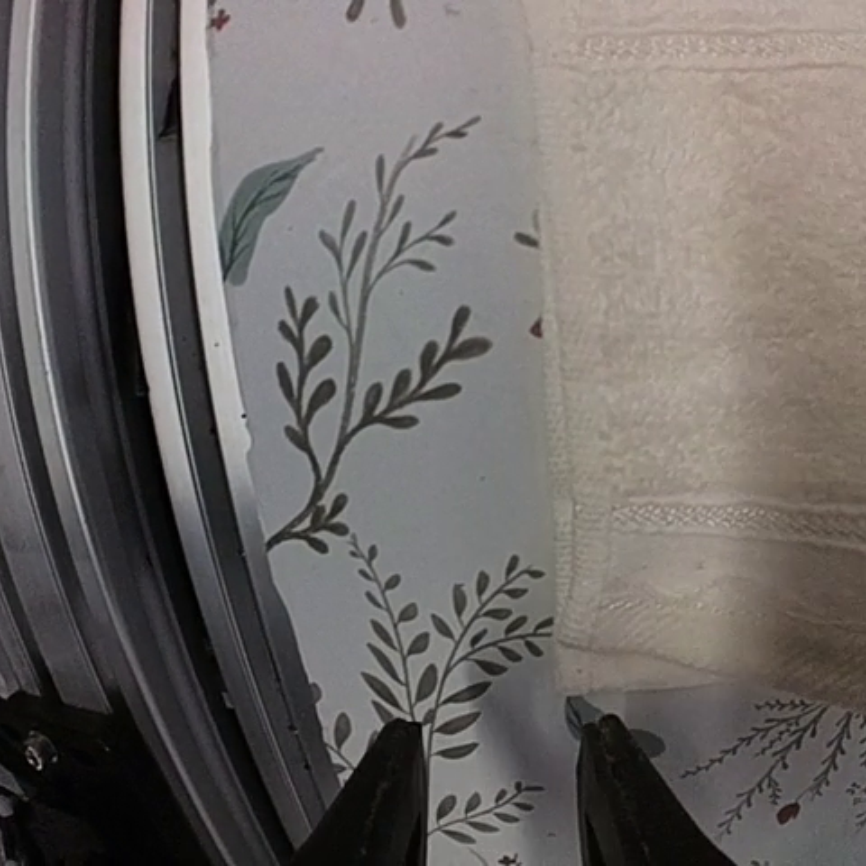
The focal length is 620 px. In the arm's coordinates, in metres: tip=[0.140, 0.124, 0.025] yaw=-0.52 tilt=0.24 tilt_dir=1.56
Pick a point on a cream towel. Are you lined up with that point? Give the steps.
Cream towel: at (805, 208)
Spot straight below the gripper: (513, 675)
Error right in the picture ≈ 0.050 m
Error up in the picture ≈ 0.086 m
Picture right, in the arm's axes = (cos(yaw), sin(yaw)) = (cos(-0.52), sin(-0.52)) = (0.868, -0.497)
Picture up, in the arm's axes = (-sin(yaw), cos(yaw)) = (0.497, 0.868)
Move = error right · picture right + error up · picture up = 0.050 · (0.868, -0.497) + 0.086 · (0.497, 0.868) = (0.086, 0.050) m
New position = tip + move = (0.140, 0.124) + (0.086, 0.050) = (0.226, 0.174) m
Distance to move = √(0.086² + 0.050²) = 0.099 m
Lined up (within 0.02 m)? 0.099 ≥ 0.02, so no
